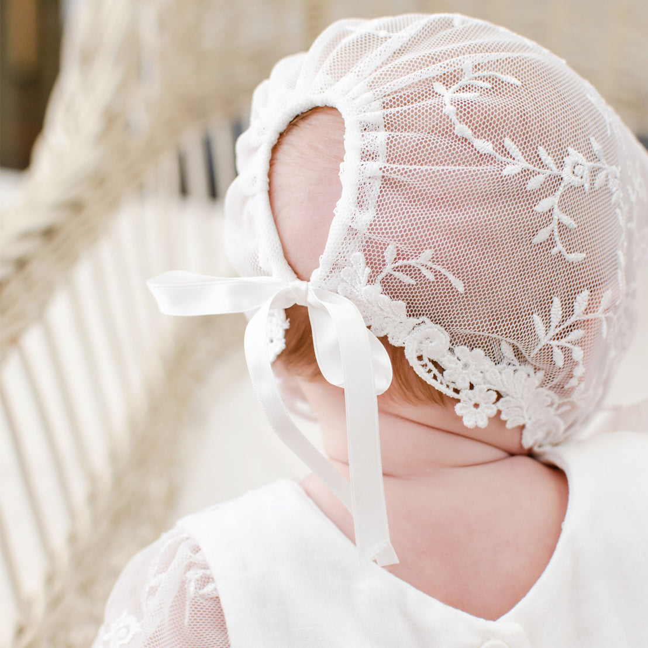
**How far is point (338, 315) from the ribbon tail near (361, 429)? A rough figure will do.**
4 cm

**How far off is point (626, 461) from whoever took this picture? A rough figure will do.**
45 cm

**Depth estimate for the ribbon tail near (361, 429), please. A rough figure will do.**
39 cm

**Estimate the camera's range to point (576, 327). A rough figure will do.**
43 cm

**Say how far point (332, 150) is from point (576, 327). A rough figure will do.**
12 cm

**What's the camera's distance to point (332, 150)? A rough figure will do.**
43 cm

